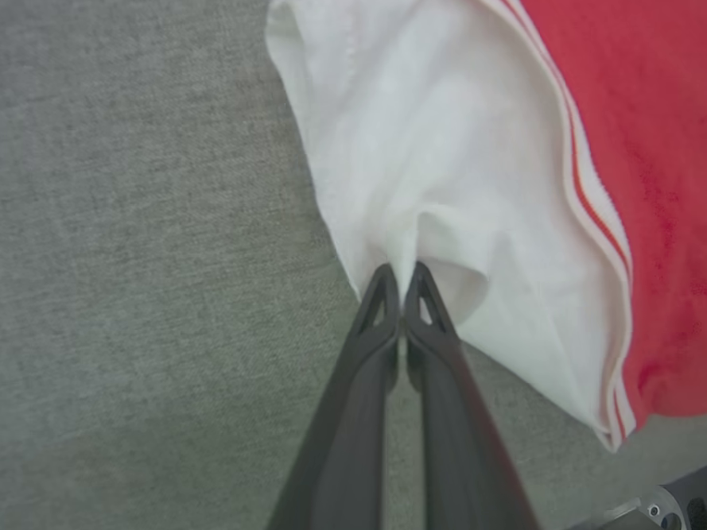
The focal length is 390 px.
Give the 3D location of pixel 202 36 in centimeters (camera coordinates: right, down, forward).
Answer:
(-4.1, -6.3, 10.6)

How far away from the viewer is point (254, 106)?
0.108 meters

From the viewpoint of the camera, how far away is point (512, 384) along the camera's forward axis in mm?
125

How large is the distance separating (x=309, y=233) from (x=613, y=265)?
0.090 m

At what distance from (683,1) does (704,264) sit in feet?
0.291

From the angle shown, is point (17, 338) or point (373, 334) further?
point (17, 338)

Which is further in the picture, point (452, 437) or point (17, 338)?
point (17, 338)

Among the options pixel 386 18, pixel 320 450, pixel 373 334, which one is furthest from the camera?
pixel 386 18

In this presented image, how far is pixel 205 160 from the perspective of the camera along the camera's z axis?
109 mm

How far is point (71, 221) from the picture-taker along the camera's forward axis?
4.22 inches

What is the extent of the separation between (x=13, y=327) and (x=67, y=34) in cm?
8.0

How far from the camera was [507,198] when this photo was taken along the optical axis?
108 millimetres

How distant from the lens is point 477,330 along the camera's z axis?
4.48 inches

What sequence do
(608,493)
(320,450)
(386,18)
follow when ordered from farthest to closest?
(608,493), (386,18), (320,450)

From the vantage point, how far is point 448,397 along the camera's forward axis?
68mm

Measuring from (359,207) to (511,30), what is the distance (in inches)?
2.57

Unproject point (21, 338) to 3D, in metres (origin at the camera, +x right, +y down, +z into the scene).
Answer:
(-0.089, 0.020, 0.109)

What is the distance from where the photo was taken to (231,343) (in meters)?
0.114

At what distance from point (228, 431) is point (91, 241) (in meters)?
0.065

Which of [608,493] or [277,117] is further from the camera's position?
[608,493]

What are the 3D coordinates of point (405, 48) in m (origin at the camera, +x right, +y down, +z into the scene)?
(0.014, -0.059, 0.102)

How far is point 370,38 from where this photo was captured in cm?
10.1
